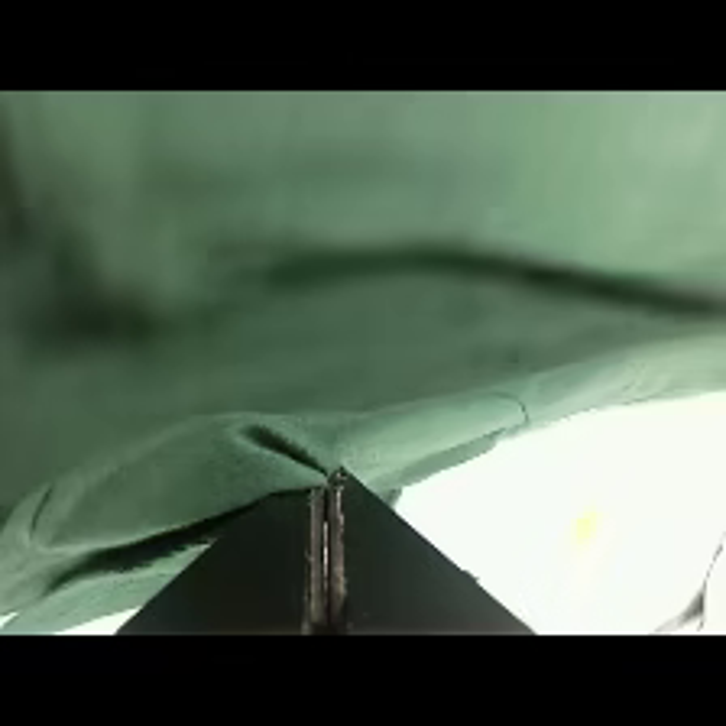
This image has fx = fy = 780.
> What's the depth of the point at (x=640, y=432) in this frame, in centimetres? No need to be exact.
53 centimetres
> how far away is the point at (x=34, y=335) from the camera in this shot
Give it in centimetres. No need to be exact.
22 centimetres
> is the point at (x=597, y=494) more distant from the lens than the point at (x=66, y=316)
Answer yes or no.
yes
